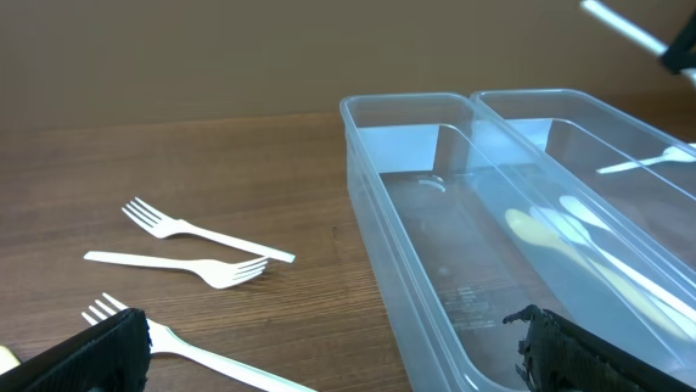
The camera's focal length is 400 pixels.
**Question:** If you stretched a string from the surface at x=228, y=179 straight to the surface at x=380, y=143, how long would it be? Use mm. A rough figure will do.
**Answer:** Estimated: 175 millimetres.

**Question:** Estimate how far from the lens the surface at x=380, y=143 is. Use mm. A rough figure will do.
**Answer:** The camera is 419 millimetres from the surface at x=380, y=143.

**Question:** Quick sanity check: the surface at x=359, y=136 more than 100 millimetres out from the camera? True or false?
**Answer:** True

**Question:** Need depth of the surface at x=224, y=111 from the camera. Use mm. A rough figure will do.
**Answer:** 577 millimetres or so.

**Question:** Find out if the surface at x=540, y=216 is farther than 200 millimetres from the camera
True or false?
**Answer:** True

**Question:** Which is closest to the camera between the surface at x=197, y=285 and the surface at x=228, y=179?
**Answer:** Closer: the surface at x=197, y=285

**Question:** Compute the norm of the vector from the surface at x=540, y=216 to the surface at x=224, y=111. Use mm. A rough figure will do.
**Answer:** Somewhere around 448 millimetres.

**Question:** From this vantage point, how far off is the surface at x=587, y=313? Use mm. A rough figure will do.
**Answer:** Looks like 290 millimetres.

